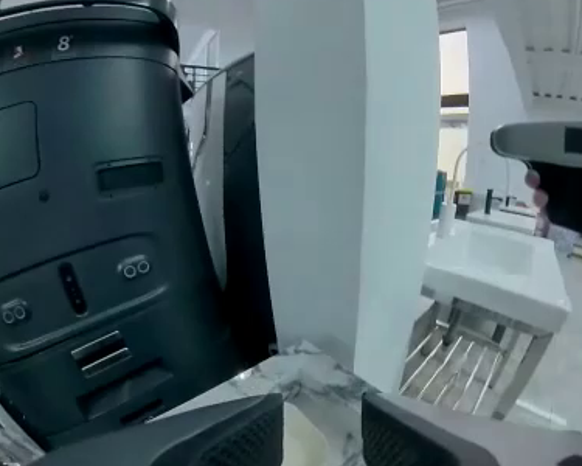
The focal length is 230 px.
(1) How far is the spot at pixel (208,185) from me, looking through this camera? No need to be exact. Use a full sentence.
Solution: Seen from the camera, the spot at pixel (208,185) lies at a depth of 80 centimetres.
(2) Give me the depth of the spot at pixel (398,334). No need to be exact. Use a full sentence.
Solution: The camera is separated from the spot at pixel (398,334) by 38 centimetres.
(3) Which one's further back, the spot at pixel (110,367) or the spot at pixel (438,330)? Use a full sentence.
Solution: Of the spot at pixel (110,367) and the spot at pixel (438,330), the more remote from the camera is the spot at pixel (438,330).
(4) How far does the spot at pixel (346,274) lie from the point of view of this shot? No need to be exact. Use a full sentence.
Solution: The spot at pixel (346,274) has a depth from the camera of 29 centimetres.
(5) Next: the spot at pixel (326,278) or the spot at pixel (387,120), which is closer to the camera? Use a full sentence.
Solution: For the spot at pixel (326,278) versus the spot at pixel (387,120), closer to the camera is the spot at pixel (387,120).
